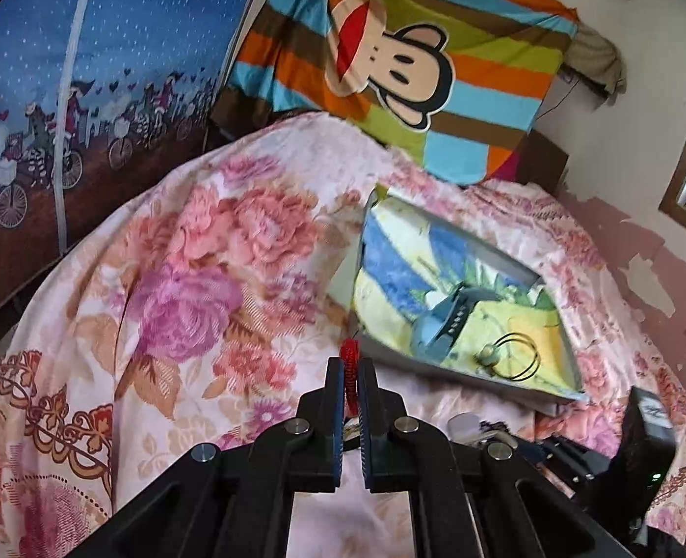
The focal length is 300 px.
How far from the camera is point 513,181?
4.592 ft

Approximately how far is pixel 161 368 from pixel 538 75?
1897 millimetres

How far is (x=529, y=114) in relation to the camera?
1147mm

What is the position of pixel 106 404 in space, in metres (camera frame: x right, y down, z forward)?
(-0.138, 0.071, 0.124)

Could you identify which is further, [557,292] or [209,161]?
[557,292]

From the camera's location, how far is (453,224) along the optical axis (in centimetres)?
43.2

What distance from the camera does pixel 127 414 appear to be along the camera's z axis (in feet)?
0.433

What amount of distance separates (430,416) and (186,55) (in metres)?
1.059

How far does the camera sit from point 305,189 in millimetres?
399

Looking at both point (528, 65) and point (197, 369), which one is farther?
point (528, 65)

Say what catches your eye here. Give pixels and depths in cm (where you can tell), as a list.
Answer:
- red cord (351, 351)
- striped cartoon blanket (403, 70): 119.1 cm
- blue curtain (83, 70)
- tray (452, 370): 24.8 cm

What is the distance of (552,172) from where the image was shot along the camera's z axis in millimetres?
1517

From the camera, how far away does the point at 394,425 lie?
0.077 m

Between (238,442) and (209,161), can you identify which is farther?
(209,161)

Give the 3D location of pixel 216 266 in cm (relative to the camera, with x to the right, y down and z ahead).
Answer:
(-12.1, -1.2, 27.0)

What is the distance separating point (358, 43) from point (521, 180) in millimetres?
1159

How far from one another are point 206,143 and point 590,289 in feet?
5.342

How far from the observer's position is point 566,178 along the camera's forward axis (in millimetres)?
1547
